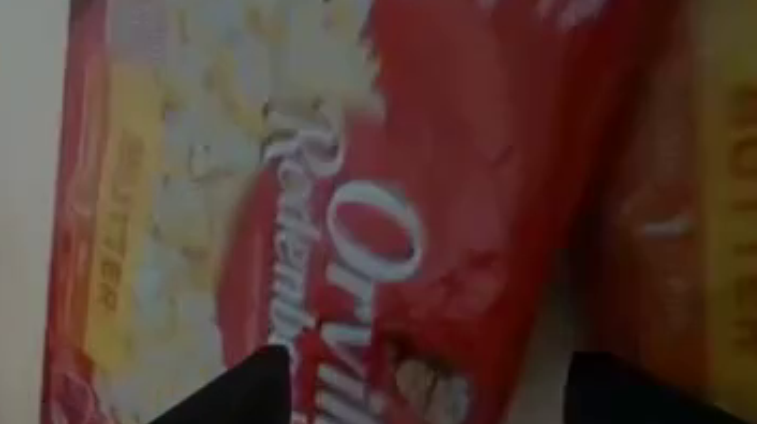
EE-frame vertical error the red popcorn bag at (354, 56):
1.9 in up
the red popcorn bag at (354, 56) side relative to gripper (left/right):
left
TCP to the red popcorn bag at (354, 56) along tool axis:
0.4 in
